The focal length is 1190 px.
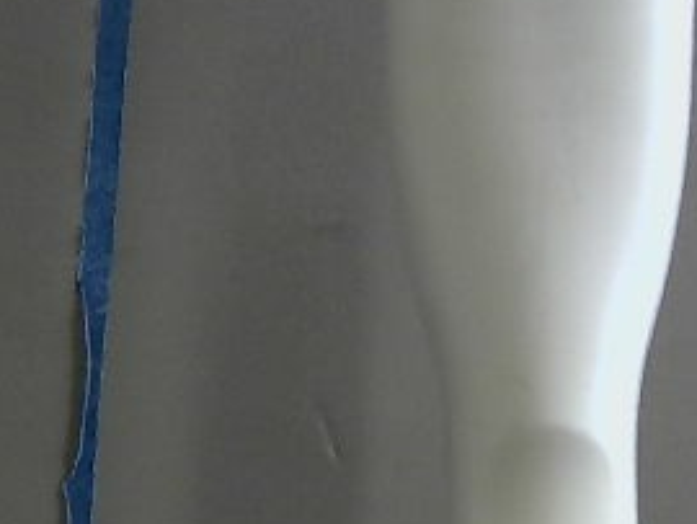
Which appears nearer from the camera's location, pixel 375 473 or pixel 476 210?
pixel 476 210

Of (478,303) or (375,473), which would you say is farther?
(375,473)

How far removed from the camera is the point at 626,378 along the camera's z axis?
0.138 m

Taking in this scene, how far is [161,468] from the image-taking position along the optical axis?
0.385m

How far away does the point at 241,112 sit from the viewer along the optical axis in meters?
0.377

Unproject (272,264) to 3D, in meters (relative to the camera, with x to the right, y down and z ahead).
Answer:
(-0.024, 0.001, 0.381)

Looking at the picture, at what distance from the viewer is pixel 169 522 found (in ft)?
1.269

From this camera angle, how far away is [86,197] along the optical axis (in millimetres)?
378

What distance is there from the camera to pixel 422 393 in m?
0.386

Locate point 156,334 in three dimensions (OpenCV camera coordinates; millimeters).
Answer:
(-60, 23, 382)

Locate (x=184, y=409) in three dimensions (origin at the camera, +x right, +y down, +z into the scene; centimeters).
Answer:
(-5.2, 4.7, 38.4)

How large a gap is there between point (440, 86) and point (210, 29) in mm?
245

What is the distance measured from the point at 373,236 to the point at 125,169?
0.080m

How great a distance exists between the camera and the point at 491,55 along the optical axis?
0.139 metres

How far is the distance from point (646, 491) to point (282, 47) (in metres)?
0.187

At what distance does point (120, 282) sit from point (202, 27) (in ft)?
0.275

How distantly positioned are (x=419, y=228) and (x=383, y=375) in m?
0.245

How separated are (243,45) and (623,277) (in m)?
0.256

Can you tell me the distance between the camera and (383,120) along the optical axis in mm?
379

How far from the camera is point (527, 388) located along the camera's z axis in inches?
5.29
